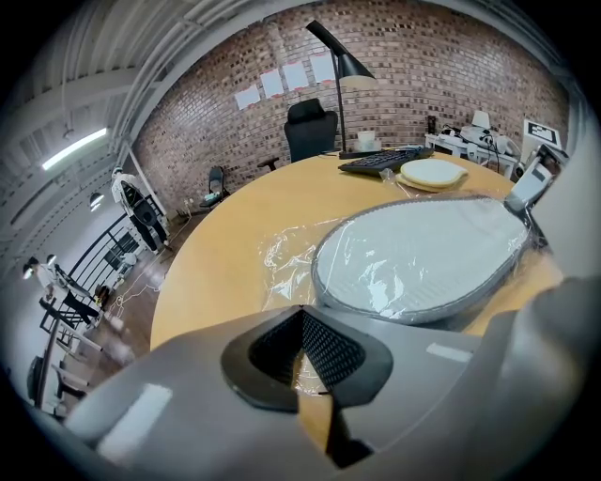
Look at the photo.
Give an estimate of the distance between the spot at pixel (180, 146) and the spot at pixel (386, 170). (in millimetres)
3054mm
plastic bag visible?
yes
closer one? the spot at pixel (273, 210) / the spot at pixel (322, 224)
the spot at pixel (322, 224)
